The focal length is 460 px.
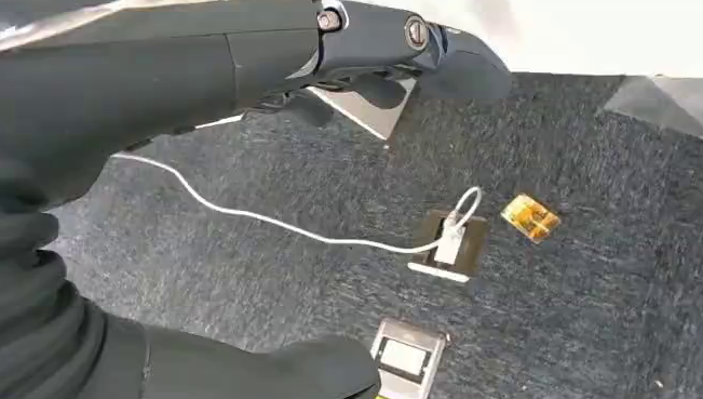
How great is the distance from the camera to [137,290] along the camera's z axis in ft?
3.518

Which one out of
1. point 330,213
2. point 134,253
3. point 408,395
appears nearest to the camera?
point 408,395

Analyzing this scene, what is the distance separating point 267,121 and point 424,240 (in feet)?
1.860

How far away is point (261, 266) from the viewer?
36.81 inches

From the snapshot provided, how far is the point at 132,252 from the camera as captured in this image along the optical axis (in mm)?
1149

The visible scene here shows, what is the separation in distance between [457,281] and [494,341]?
0.111 metres

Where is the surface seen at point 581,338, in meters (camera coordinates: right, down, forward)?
(0.314, 0.190, 0.610)

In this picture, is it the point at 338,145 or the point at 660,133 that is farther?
the point at 338,145

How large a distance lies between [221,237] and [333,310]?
0.354 m

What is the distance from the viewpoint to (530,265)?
0.692 m

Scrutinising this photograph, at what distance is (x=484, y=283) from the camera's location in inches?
27.98

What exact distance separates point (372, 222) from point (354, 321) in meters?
0.189

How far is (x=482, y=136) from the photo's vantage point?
853 millimetres

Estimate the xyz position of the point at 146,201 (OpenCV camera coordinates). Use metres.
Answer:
(-0.533, 0.006, 1.234)

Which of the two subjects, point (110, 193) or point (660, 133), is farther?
point (110, 193)

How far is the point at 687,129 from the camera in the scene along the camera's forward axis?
68.4cm

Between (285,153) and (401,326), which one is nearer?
(401,326)

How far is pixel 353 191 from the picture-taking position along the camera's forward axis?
0.926m

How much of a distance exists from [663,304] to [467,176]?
1.192ft

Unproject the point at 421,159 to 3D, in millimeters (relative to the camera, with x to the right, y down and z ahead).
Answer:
(136, -77, 889)

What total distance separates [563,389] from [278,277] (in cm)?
53.5

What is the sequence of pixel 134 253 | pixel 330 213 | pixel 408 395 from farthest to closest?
pixel 134 253, pixel 330 213, pixel 408 395

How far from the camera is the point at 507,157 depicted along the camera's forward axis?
2.651ft
